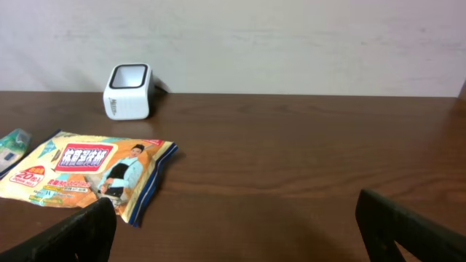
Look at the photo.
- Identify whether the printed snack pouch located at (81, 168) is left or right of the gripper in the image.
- left
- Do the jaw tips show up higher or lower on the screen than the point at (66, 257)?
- higher
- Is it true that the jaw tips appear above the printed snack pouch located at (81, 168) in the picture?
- no
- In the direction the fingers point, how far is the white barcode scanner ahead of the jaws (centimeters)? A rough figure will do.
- about 39 centimetres
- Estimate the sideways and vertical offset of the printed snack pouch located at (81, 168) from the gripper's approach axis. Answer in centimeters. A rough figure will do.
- left by 20 centimetres, down by 10 centimetres
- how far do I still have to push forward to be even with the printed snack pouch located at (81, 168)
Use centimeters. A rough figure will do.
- about 19 centimetres
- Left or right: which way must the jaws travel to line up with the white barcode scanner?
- left
